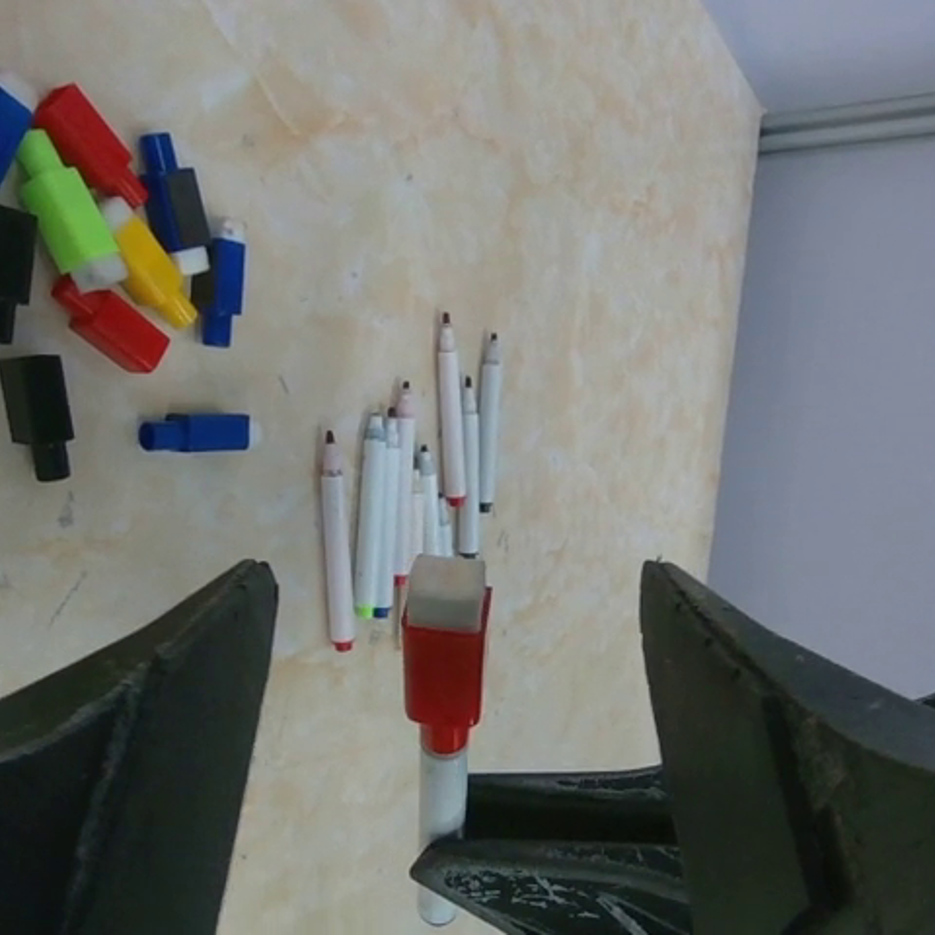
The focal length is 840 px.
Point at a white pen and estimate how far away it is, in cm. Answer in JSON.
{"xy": [334, 486], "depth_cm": 32.7}
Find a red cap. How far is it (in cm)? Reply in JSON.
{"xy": [92, 150], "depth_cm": 22.2}
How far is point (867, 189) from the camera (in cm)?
75.4
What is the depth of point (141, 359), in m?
0.242
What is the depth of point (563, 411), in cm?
48.2
